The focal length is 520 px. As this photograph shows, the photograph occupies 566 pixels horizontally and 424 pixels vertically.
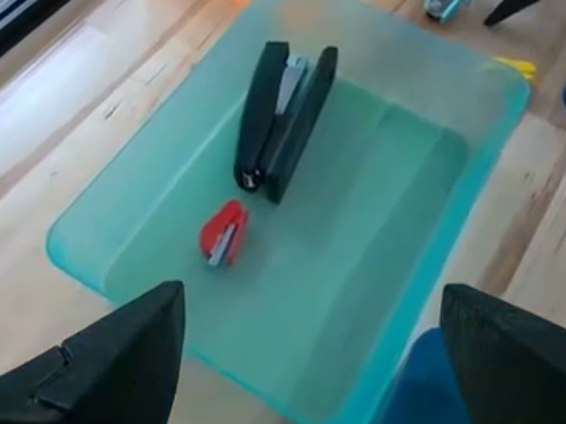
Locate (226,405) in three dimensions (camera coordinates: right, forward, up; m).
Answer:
(-0.033, 0.293, -0.112)

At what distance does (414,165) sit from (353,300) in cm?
11.4

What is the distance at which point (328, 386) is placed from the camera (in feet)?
0.99

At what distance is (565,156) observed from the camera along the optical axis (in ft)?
1.26

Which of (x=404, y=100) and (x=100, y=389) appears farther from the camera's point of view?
(x=404, y=100)

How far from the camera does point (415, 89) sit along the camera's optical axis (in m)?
0.39

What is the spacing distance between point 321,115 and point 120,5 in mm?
200

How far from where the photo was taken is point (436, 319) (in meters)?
0.32

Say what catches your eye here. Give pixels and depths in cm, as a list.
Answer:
- small red stapler (223, 234): 32.5 cm
- black stapler (282, 116): 35.7 cm

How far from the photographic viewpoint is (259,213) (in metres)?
0.35

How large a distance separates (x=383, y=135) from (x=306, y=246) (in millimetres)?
109

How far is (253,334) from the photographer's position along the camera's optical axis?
1.028ft

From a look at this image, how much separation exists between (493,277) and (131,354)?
12.17 inches

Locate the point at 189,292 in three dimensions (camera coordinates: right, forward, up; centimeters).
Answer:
(-5.9, 32.3, -5.1)

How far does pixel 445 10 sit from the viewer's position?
0.44 metres

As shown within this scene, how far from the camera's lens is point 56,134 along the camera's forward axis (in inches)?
14.70

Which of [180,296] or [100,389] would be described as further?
[180,296]
